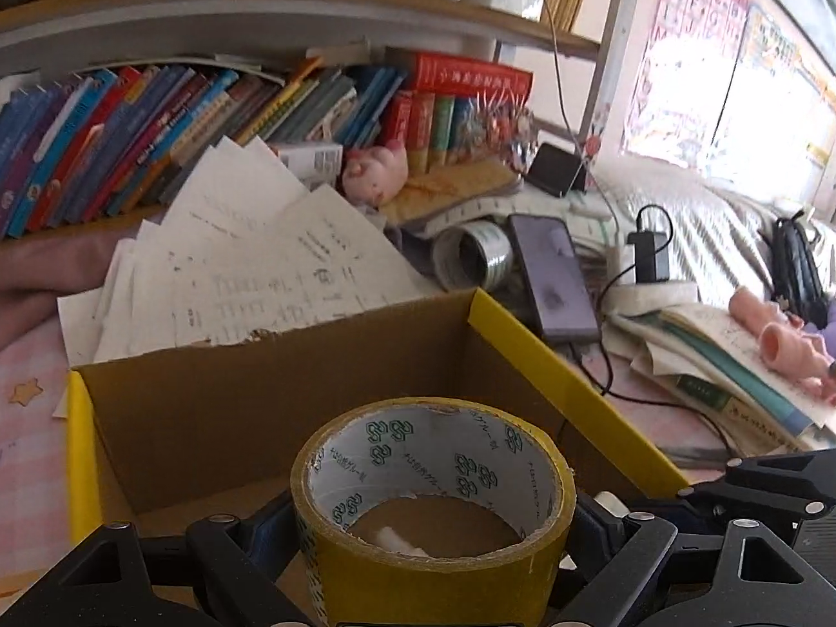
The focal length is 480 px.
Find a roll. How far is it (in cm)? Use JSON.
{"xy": [403, 448], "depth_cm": 16.3}
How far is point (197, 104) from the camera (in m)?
0.46
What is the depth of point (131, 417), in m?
0.21
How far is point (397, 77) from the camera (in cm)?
56.7
